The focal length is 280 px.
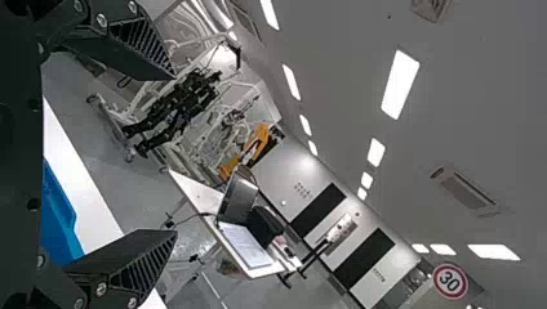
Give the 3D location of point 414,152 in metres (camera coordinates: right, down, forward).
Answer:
(2.006, -0.010, 4.092)

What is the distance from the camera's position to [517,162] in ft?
8.61

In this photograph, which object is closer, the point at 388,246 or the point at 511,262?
the point at 511,262

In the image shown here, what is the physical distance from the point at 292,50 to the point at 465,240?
4.60m

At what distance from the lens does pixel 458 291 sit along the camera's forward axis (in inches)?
156.58

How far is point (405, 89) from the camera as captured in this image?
3032mm

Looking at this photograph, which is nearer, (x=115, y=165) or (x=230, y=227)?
(x=230, y=227)

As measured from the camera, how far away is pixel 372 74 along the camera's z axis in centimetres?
345.8

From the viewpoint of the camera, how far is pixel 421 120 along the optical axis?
3.37 metres

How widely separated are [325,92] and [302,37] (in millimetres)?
1139

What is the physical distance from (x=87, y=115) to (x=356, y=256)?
770.5cm

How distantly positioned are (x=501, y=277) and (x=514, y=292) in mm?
417

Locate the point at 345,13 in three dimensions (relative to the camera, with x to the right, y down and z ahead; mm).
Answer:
(725, -1513, 3009)

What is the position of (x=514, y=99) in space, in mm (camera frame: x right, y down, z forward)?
(1846, -419, 2170)

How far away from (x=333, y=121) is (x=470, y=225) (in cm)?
300.0

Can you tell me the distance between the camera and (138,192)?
2599mm

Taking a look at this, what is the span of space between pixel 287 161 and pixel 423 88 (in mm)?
5726

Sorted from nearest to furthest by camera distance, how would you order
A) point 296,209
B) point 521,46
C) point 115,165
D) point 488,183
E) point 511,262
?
point 521,46, point 115,165, point 488,183, point 511,262, point 296,209

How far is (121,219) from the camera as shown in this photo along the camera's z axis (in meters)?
2.07

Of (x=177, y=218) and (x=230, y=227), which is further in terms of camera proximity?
(x=177, y=218)

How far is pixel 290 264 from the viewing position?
1.68m

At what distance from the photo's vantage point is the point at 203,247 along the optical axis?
9.635 feet

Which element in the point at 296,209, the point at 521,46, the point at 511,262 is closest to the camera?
the point at 521,46
